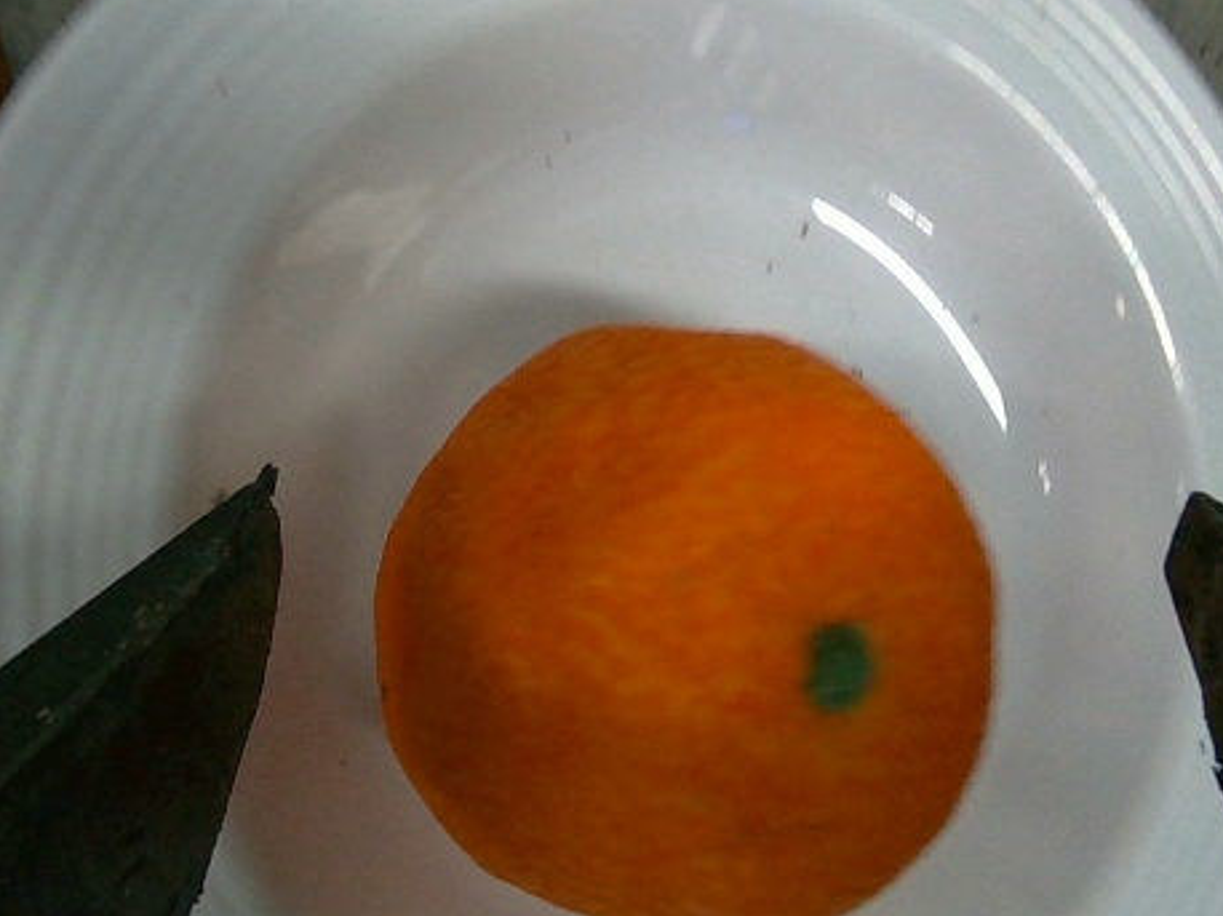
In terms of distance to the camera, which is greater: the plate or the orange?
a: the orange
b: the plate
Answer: b
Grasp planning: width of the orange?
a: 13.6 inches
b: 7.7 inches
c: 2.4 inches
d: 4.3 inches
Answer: c
